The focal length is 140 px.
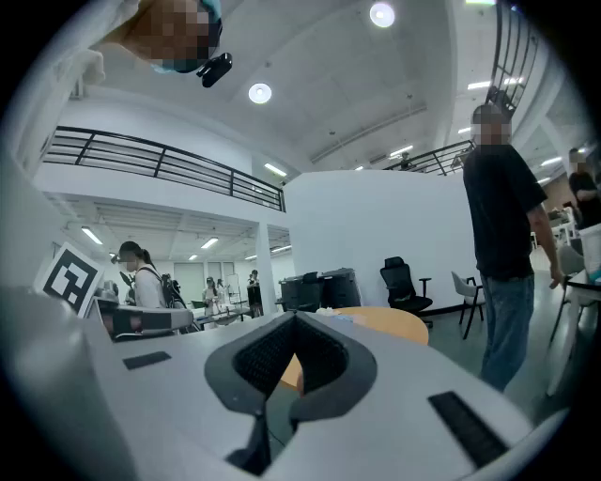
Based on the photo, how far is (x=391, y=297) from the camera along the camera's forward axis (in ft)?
5.90

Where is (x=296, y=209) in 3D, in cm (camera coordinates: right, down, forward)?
(-0.5, -86.2, 363.5)

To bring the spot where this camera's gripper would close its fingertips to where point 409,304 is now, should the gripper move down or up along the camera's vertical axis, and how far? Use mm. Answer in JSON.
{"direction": "down", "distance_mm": 778}

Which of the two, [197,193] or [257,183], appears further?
[257,183]

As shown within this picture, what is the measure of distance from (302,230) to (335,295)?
1.85 metres

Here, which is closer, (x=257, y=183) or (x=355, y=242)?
(x=355, y=242)

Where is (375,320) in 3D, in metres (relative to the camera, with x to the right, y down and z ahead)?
(0.529, 0.523, 0.811)

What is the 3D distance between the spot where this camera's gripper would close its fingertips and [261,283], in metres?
2.97

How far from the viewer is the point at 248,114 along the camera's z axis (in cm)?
331.7

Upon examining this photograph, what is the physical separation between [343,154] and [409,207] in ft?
16.48

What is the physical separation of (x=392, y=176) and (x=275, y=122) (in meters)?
4.21

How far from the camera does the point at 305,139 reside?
492.3cm

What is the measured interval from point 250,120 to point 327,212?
3.88 meters

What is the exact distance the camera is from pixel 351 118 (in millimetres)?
4024

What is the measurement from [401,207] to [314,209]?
1842 millimetres

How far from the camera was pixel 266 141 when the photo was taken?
13.201 feet

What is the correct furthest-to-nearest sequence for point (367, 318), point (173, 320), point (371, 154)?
point (371, 154) > point (367, 318) > point (173, 320)

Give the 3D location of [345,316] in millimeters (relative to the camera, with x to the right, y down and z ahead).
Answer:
(349, 525, 922)

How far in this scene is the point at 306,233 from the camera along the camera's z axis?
3373 millimetres

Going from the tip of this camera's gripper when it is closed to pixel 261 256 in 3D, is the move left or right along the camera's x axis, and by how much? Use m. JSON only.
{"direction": "left", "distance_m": 0.736}

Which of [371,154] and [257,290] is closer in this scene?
[257,290]

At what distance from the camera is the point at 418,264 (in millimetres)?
1897

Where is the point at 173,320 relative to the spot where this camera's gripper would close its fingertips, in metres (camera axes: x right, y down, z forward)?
(-0.148, 0.045, 0.024)

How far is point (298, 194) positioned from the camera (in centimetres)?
363.0

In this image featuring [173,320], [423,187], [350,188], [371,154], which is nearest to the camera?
[173,320]

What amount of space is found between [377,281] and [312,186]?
2571mm

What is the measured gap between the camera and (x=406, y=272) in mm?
1944
